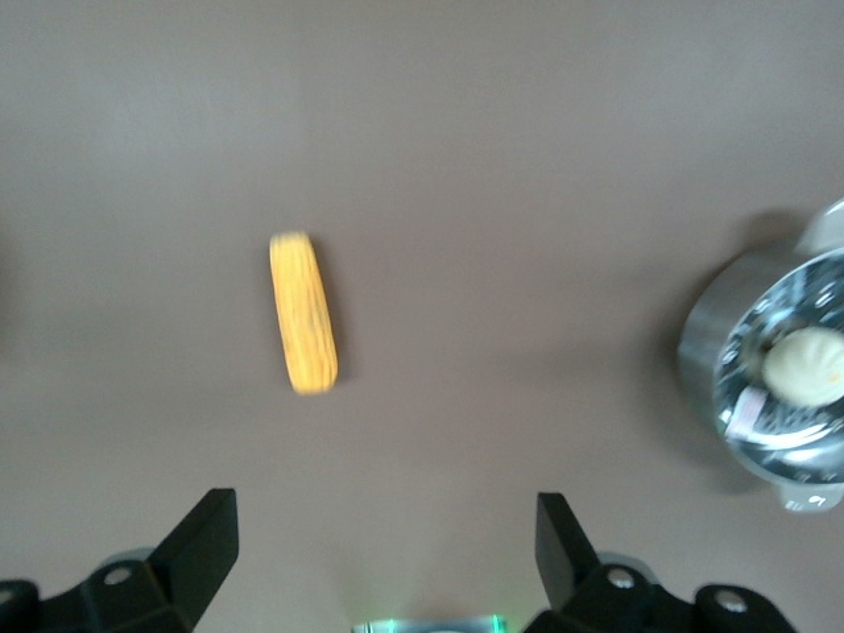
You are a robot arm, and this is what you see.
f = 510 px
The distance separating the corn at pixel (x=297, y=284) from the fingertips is 34.4 centimeters.
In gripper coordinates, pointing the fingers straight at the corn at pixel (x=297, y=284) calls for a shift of 10.6 centimeters to the left and 5.5 centimeters up.
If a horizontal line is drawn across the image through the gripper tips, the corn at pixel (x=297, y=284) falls above it.
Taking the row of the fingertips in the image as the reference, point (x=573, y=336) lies above it.
